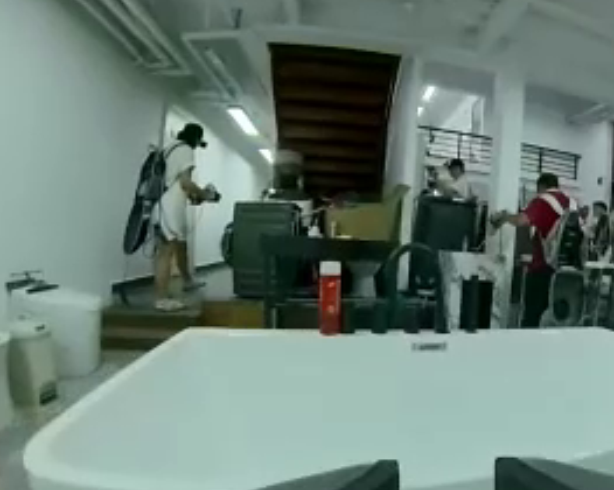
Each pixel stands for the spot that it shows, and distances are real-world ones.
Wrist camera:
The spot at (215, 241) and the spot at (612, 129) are 25.2 feet apart.
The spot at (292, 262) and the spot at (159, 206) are 4.1 feet apart.
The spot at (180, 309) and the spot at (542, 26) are 12.5 feet apart.
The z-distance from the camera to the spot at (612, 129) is 17.3 feet.
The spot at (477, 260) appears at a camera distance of 7.8 feet.
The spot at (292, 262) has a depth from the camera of 9.6 feet.
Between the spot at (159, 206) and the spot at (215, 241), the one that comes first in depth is the spot at (159, 206).
